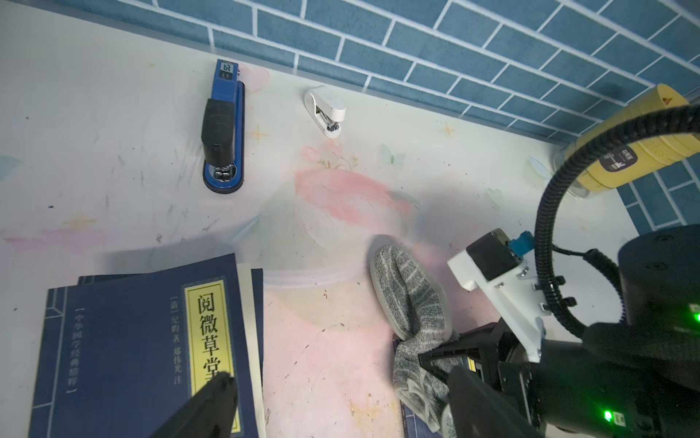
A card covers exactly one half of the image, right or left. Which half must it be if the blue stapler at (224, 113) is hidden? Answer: left
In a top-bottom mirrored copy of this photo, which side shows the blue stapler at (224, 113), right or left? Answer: left
